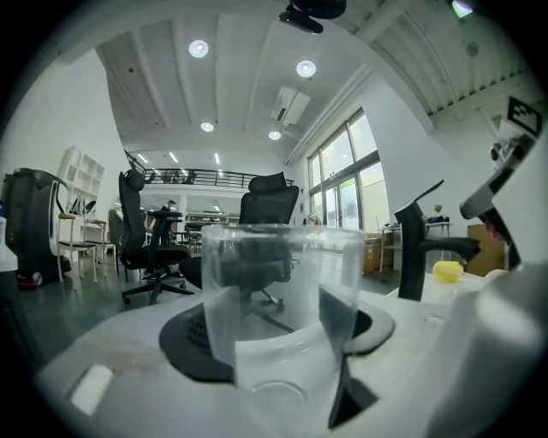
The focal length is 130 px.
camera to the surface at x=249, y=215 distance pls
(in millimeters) About 1001 millimeters from the camera.
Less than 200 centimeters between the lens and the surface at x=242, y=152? No
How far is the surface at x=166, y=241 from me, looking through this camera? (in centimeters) About 106.7 centimeters from the camera.
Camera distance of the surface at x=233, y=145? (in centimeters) 531.1 centimeters.
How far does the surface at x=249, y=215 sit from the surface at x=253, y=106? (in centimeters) 547.6 centimeters
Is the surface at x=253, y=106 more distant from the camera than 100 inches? Yes
